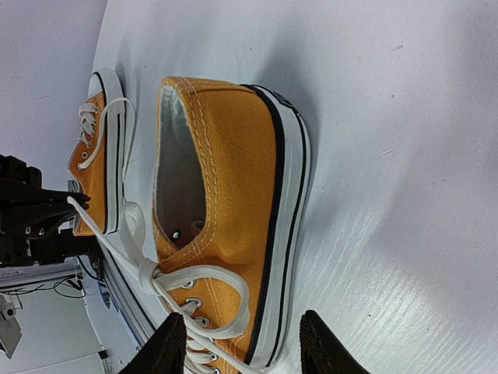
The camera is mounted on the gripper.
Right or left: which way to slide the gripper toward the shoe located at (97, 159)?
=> left
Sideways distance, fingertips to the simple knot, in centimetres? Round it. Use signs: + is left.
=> +5
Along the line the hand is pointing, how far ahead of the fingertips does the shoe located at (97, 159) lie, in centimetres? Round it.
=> 25
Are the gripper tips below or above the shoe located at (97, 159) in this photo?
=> below
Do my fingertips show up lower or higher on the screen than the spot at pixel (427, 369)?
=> higher
